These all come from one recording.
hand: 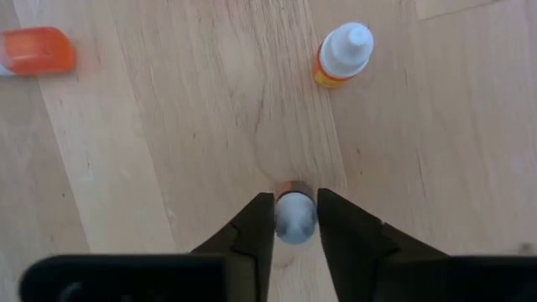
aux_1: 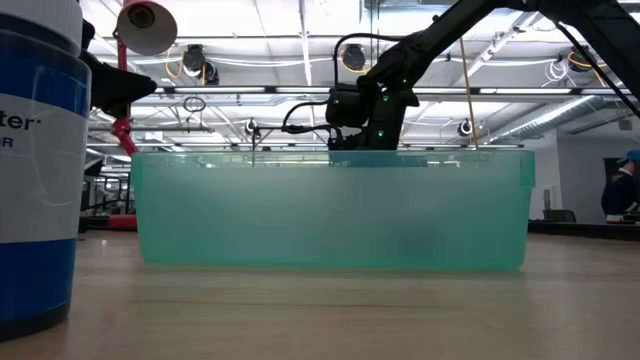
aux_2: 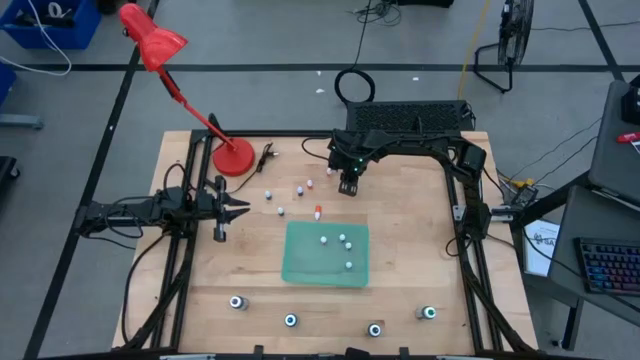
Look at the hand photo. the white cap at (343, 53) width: 1.8 centimeters
